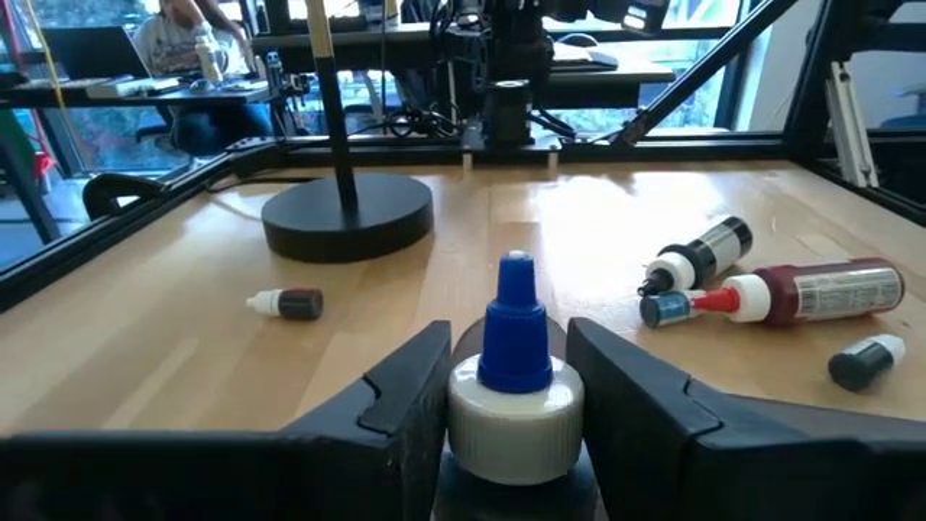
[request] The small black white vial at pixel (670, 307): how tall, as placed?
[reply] around 2.1 cm
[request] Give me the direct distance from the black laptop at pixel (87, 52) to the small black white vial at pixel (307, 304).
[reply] around 235.1 cm
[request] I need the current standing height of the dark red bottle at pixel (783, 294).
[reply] around 3.6 cm
